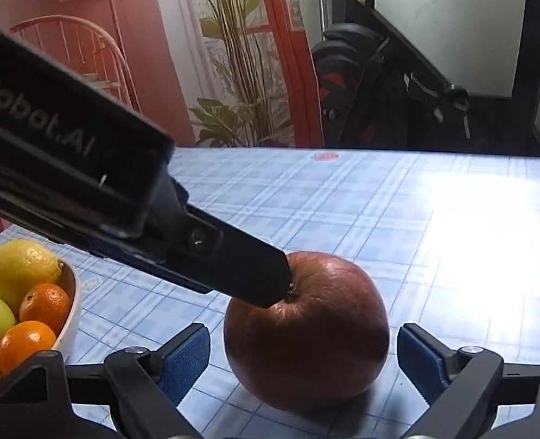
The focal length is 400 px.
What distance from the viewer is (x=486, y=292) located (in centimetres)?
18.3

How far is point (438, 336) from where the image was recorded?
169mm

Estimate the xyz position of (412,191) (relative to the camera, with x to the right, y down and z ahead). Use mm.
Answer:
(107, -22, 294)

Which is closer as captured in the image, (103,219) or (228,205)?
(103,219)

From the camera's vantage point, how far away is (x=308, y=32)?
1.154 metres

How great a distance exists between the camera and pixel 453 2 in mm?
991

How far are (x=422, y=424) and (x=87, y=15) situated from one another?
3.097ft

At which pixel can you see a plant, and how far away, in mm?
(234, 35), 943 mm

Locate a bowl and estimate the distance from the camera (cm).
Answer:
(71, 312), 20.5 cm

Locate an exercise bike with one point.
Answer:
[440, 78]

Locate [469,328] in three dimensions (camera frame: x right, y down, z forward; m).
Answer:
(0.092, 0.050, 0.167)

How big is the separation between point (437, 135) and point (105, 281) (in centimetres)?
89.8

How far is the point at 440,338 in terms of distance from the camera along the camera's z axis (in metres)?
0.168

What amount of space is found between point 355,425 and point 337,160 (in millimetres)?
278

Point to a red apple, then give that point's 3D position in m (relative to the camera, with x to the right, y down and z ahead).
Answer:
(307,333), at (0.011, 0.035, 0.120)

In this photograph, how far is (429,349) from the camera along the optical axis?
98mm

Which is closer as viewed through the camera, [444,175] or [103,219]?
[103,219]

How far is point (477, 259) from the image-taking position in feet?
0.678

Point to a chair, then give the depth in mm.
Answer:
[82,46], 765 mm

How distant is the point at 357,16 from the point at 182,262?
3.577ft

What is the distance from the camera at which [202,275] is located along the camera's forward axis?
100 millimetres
